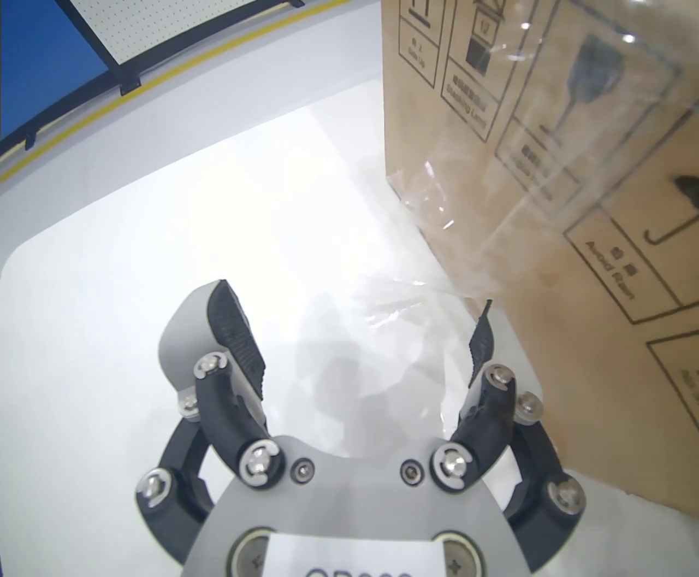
farthest of the surface at column 255, row 54 and the surface at column 119, row 417: surface at column 255, row 54
the surface at column 501, row 329 depth estimate (cm): 10.1
the surface at column 152, row 463 camera range (cm): 16.8
farthest of the surface at column 238, row 37 and the surface at column 511, row 237: surface at column 238, row 37
camera depth of the surface at column 322, row 409 (cm): 16.8
